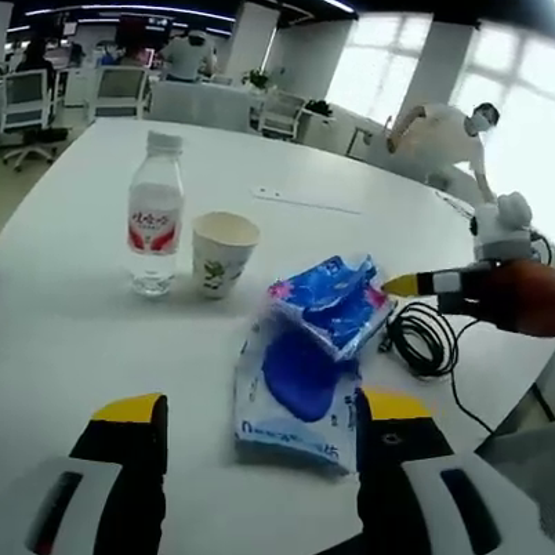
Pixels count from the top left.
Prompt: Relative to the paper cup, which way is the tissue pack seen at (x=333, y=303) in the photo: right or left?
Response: right

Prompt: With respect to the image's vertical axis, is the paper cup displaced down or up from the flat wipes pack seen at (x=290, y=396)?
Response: up

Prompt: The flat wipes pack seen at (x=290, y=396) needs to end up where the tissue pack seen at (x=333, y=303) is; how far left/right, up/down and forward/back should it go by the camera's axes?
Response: 4.6 centimeters right; 8.0 centimeters up; 4.2 centimeters forward

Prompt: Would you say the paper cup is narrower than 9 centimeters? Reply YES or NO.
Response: YES

